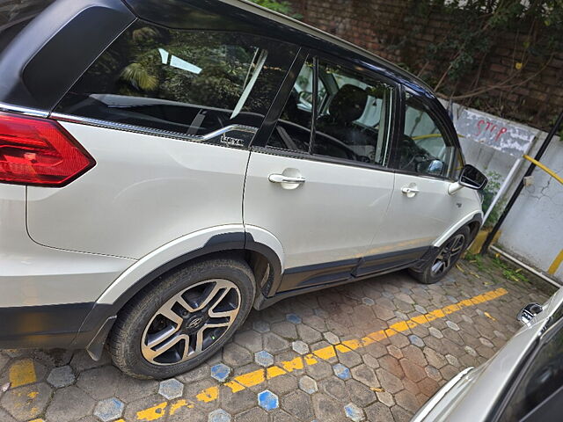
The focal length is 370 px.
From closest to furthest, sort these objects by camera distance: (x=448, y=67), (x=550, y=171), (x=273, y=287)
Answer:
1. (x=273, y=287)
2. (x=550, y=171)
3. (x=448, y=67)

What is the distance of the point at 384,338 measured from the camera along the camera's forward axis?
281 centimetres

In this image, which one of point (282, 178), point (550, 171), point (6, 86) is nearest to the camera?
point (6, 86)

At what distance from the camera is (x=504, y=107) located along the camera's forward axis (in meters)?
5.49

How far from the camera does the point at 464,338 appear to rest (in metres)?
3.12

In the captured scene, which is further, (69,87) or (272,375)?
(272,375)

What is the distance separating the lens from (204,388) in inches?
79.0

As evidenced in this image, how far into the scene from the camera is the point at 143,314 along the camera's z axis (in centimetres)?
164

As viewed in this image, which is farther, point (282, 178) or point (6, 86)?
point (282, 178)

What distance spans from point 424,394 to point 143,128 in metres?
2.34

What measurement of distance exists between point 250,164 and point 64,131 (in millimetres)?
743

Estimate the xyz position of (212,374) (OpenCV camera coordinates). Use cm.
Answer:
(-40, 94, 210)

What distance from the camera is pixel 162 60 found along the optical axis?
1.45 meters

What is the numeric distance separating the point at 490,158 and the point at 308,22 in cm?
499

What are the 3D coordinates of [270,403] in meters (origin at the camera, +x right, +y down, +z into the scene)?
(-0.06, 1.06, 2.02)

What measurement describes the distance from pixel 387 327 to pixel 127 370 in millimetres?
1989

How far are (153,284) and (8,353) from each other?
3.32 feet

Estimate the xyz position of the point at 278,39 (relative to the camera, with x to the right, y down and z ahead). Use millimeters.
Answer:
(-15, -810, 1723)

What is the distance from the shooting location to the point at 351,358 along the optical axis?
2.51 metres

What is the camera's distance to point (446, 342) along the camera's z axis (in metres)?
2.99

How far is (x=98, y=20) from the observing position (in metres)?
1.23

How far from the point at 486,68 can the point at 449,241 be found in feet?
11.8

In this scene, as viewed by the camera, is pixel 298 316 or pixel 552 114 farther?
pixel 552 114
